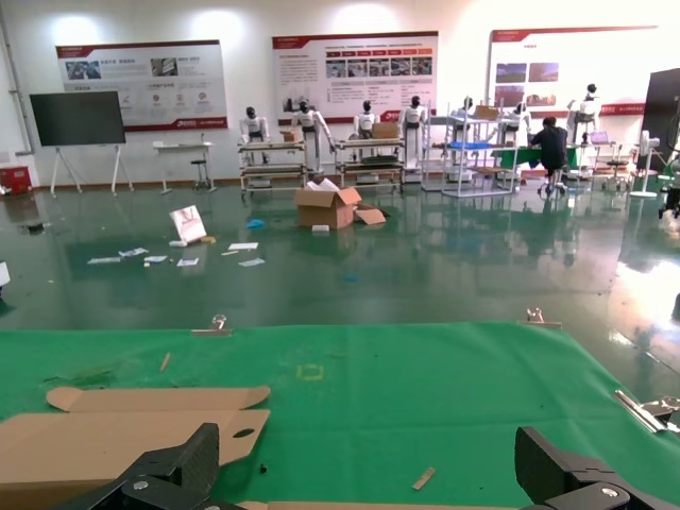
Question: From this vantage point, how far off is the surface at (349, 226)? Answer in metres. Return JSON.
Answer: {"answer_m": 4.88}

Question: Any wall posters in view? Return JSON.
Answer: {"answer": true}

